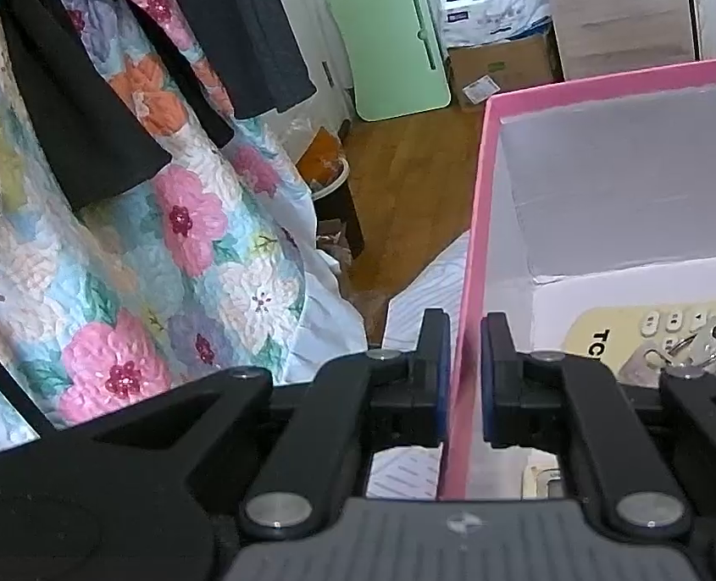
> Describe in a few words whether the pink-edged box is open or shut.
Open at the top
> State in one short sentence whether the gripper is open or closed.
The gripper is slightly open, with its fingers on either side of the box's wall.
> For this image, determine the depth of the pink box near (690, 76). Report lengths in mm. No need to be exact.
238 millimetres
> What depth does the camera see the floral quilt near (130, 250) at (mm)? No need to be exact.
867 millimetres
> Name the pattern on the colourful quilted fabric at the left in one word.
Floral
